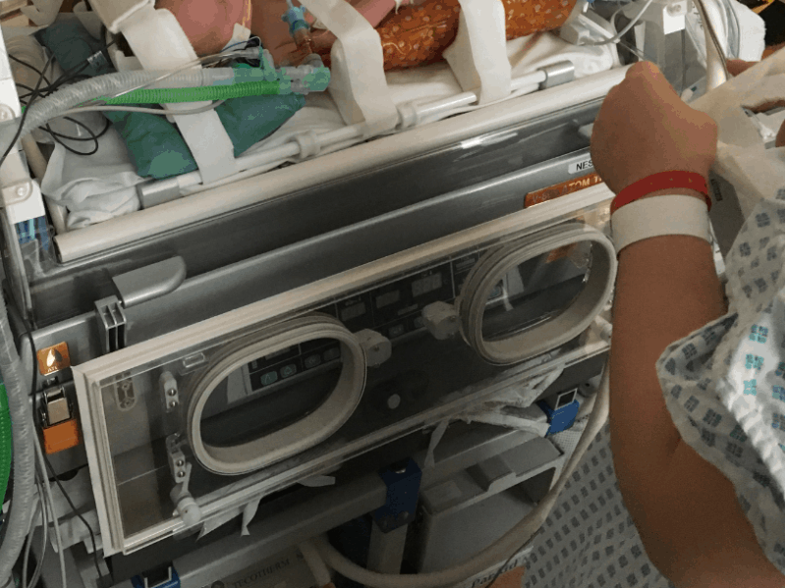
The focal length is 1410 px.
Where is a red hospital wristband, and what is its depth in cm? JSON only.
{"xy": [662, 185], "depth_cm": 98.5}
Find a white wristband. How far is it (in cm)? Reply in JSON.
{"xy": [660, 219], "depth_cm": 97.0}
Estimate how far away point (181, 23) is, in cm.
121.3
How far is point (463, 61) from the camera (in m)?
1.30
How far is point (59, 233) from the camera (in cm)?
115.4
